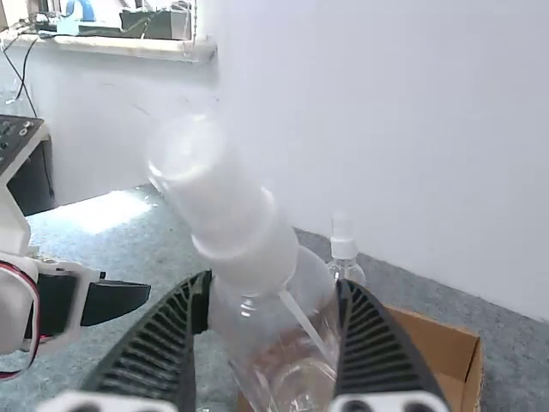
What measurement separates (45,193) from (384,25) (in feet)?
3.864

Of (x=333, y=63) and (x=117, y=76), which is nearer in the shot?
(x=333, y=63)

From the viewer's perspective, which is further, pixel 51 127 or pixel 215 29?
pixel 51 127

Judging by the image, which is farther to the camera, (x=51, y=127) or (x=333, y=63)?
(x=51, y=127)

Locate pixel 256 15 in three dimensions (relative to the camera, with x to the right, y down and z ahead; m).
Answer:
(-0.040, -0.280, 0.569)

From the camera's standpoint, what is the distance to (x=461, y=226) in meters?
0.455

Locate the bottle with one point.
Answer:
[232, 225]

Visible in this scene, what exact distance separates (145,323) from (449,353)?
1.056 feet

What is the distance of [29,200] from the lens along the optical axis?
1.236 m

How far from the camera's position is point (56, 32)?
1037mm

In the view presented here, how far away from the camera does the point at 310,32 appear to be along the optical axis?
0.520 metres

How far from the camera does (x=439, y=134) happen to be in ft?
1.453

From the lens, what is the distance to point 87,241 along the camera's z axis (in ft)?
1.802

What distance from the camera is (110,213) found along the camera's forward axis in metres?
0.640

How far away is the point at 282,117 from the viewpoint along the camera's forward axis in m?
0.579

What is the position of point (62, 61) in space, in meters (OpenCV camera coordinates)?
(-0.548, -0.361, 0.962)

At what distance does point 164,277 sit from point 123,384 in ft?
1.376

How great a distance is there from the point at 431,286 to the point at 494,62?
0.872 ft
